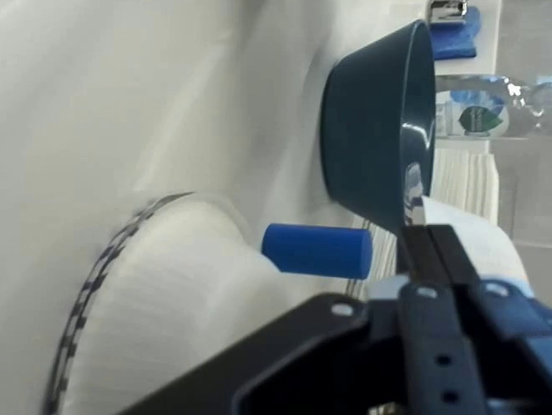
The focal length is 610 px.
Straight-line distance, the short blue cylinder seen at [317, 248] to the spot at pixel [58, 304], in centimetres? about 17.1 cm
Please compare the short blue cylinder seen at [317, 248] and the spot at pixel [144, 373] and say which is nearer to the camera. the spot at pixel [144, 373]
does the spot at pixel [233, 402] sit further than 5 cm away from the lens yes
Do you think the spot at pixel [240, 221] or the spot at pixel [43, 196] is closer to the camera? the spot at pixel [43, 196]
